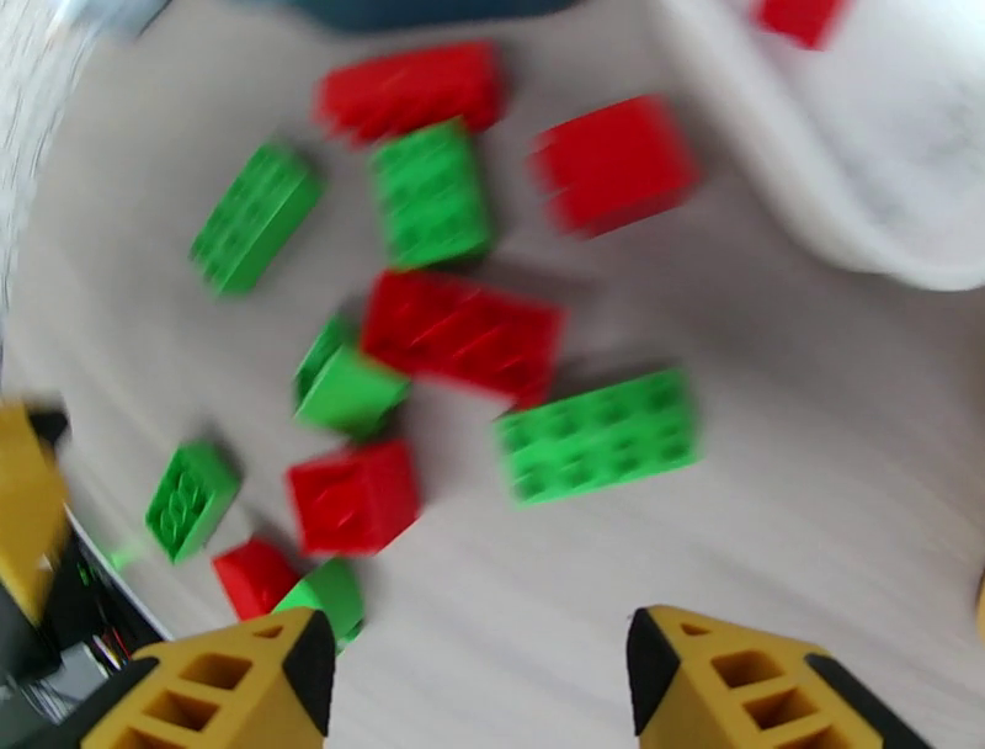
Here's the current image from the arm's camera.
Left of the end effector or right of it, where's the long green brick?
[1] right [2] left
1
How far ahead of the fingertips is the long green brick, measured along the gripper's pointing direction?
[1] 3.0 in [2] 17.8 in [3] 5.4 in [4] 9.8 in
1
